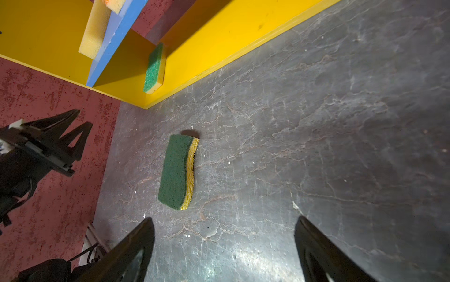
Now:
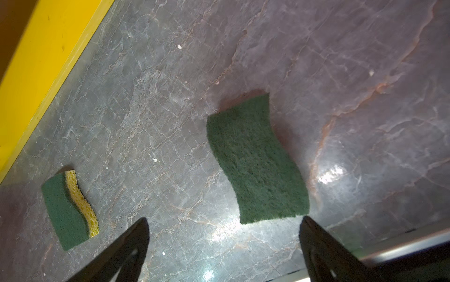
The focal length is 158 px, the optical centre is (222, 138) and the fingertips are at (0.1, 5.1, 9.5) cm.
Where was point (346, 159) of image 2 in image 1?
out of view
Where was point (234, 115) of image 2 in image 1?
out of view
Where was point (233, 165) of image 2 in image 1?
out of view
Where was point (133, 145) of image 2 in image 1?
[274, 166]
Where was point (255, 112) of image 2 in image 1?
out of view
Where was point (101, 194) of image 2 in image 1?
[208, 180]
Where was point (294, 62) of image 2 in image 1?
out of view
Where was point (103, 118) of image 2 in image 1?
[256, 115]
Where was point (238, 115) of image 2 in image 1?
out of view
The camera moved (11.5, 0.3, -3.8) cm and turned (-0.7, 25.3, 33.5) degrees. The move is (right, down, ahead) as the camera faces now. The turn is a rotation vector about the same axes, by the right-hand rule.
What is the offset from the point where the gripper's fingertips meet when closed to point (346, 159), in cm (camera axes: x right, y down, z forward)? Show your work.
Same point in image 1: out of view, so can't triangulate
Depth by eye: about 14.7 cm
Right of the camera = (x - centre x) * depth / focal length = (346 - 222) * 14.7 / 158 = 11.5 cm
Down from the camera = (y - centre y) * depth / focal length = (159 - 138) * 14.7 / 158 = 2.0 cm
Offset = (right, down, depth) - fingertips = (11.5, 2.0, 14.7) - (0.1, 5.1, 9.5) = (11.4, -3.1, 5.2) cm
Between the fingers? no
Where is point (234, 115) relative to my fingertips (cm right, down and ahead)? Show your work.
Same point in image 1: out of view, so can't triangulate
Depth by eye: about 15.6 cm
Right of the camera: about 1.2 cm
Down from the camera: about -2.1 cm
Offset = (right, down, depth) - fingertips = (1.2, -2.1, 15.6) - (0.1, 5.1, 9.5) = (1.1, -7.2, 6.1) cm
Between the fingers? no
